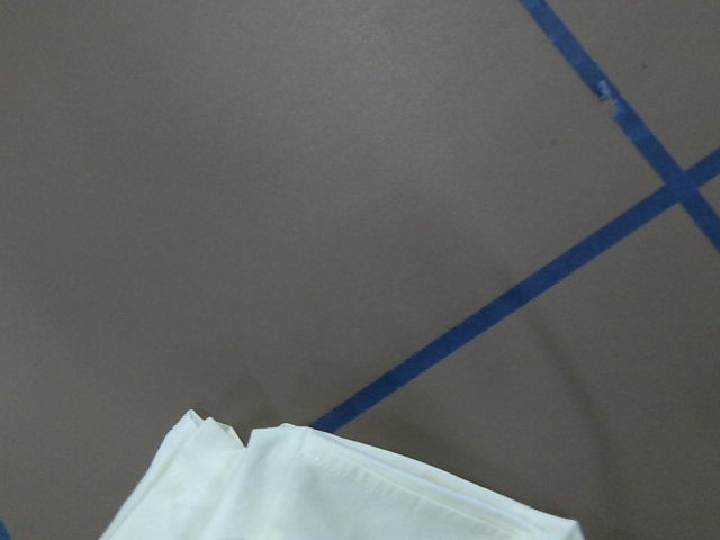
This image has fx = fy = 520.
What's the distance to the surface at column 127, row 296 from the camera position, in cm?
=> Looks like 28.4 cm.
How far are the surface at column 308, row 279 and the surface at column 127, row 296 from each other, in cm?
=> It comes to 10.2 cm.
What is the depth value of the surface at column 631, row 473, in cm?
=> Somewhere near 23.8 cm.
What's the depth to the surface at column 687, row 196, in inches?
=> Around 9.6 in.
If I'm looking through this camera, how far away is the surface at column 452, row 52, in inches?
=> 10.5 in, roughly.
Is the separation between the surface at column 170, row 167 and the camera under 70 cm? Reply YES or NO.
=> YES
